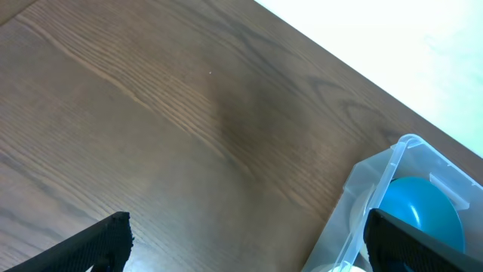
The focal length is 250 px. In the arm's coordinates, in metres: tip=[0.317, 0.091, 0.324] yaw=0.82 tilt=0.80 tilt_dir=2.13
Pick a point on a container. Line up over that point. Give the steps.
Container: at (411, 159)
Where the gripper would land: (191, 216)
Error right in the picture: about 0.349 m
Error up in the picture: about 0.092 m
Picture right, in the arm's axes = (cos(yaw), sin(yaw)) = (cos(0.82), sin(0.82)) = (0.682, 0.731)
Picture up, in the arm's axes = (-sin(yaw), cos(yaw)) = (-0.731, 0.682)
Move = error right * picture right + error up * picture up = 0.349 * (0.682, 0.731) + 0.092 * (-0.731, 0.682) = (0.171, 0.318) m
Goal = tip + move = (0.317, 0.091) + (0.171, 0.318) = (0.488, 0.409) m
Distance to move = sqrt(0.171^2 + 0.318^2) = 0.361 m
Already lined up (within 0.02 m)? 0.361 >= 0.02, so no
